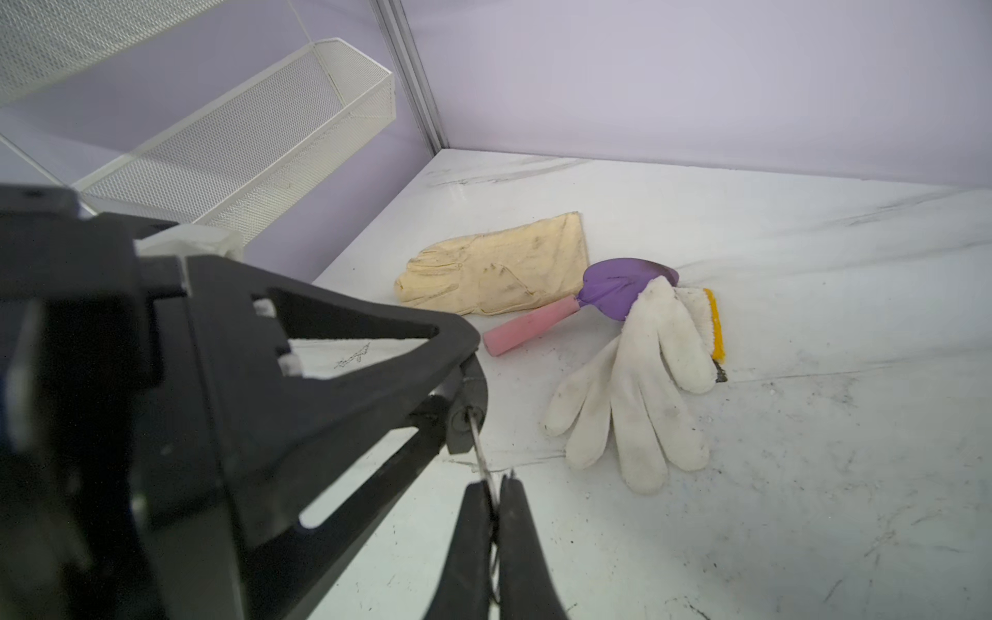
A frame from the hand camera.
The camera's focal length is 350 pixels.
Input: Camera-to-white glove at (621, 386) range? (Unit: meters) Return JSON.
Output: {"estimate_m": 0.290}
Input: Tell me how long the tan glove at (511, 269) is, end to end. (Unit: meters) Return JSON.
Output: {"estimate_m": 0.244}
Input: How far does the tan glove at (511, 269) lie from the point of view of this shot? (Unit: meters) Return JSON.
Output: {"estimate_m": 0.431}
